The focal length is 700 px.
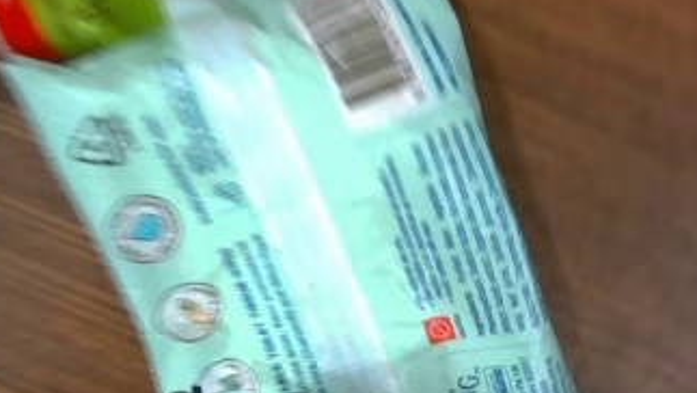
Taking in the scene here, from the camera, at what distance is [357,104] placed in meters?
0.120

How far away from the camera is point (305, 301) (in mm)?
129

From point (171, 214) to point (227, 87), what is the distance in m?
0.025

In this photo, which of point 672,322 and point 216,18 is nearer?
point 216,18

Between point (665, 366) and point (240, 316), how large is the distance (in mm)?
99

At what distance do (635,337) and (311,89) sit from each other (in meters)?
0.097

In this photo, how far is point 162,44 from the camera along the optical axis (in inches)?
4.73

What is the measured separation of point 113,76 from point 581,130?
0.097m

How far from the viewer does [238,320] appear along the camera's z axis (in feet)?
0.423

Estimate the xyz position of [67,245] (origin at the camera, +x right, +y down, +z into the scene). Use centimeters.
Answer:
(-6.5, 1.1, 15.6)

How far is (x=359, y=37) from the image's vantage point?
0.395 ft

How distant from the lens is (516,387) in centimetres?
13.7

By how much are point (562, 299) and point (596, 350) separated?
0.58 inches

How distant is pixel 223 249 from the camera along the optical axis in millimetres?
125

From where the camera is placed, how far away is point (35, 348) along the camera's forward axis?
0.529 feet

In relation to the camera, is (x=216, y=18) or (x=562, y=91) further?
(x=562, y=91)

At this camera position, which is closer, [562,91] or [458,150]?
[458,150]

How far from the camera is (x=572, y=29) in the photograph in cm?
15.1

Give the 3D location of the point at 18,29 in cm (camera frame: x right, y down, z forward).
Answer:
(-6.3, -3.2, 12.6)

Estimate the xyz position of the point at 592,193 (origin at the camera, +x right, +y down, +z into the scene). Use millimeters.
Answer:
(51, -1, 159)
